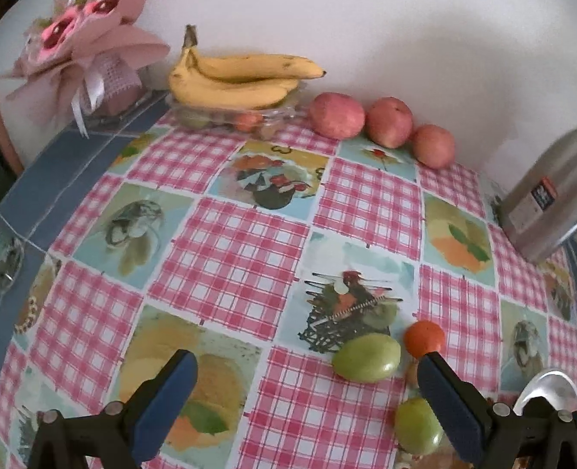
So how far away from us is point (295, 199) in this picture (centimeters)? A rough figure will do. Looks like 29 cm.
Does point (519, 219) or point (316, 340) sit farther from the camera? It's point (519, 219).
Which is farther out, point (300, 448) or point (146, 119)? Point (146, 119).
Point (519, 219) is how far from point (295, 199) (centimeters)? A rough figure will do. About 33 cm.
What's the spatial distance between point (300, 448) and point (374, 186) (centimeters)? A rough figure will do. I'd say 29 cm.
